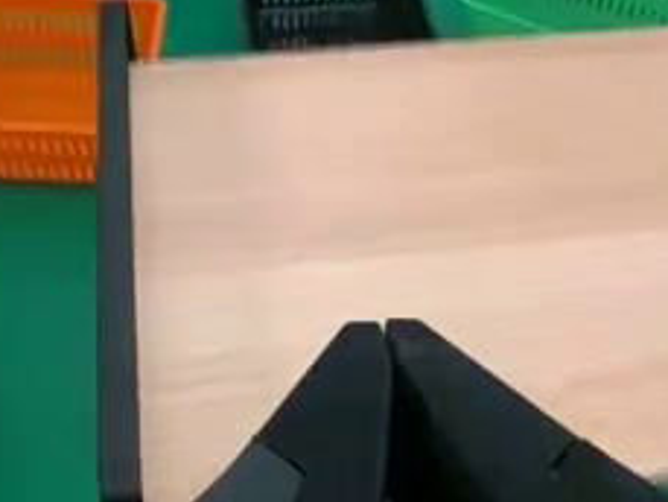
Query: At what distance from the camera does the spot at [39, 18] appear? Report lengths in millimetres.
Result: 549 mm, roughly.
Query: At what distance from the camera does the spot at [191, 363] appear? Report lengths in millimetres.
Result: 299 mm, roughly.
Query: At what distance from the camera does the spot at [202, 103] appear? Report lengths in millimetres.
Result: 369 mm, roughly.
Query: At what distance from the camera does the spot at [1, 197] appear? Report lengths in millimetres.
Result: 513 mm, roughly.
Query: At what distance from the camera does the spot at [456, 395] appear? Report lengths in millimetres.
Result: 85 mm, roughly.
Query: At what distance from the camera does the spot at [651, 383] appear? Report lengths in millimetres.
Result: 307 mm, roughly.
